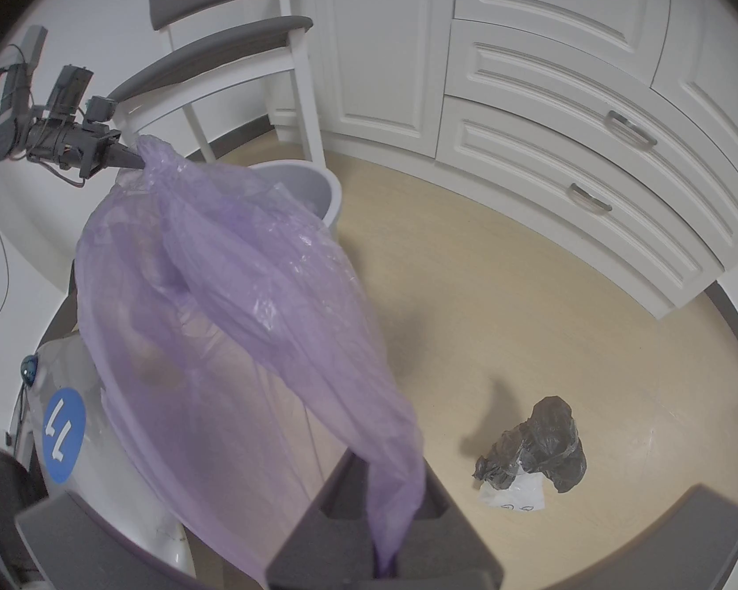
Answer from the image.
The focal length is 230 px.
[request] Compare the depth of the spot at x=524, y=250 and the spot at x=580, y=365; which is closer to the camera? Tell me briefly.
[reply] Closer: the spot at x=580, y=365
[request] Can you tell how far the spot at x=531, y=137 is from the camera? Tell me briefly.
[reply] Maybe 37.3 cm.
[request] Can you tell if the spot at x=439, y=225 is more than 100 cm away from the camera? Answer yes or no.
[reply] No
[request] Compute the depth of the spot at x=539, y=415 in camera coordinates. Tell me briefly.
[reply] Depth: 18.6 cm.
[request] Distance of the spot at x=529, y=166 from the lens? Tell me briefly.
[reply] That's 42.2 cm.
[request] Let me know the depth of the spot at x=456, y=258. Tell me briefly.
[reply] Roughly 48.2 cm from the viewpoint.
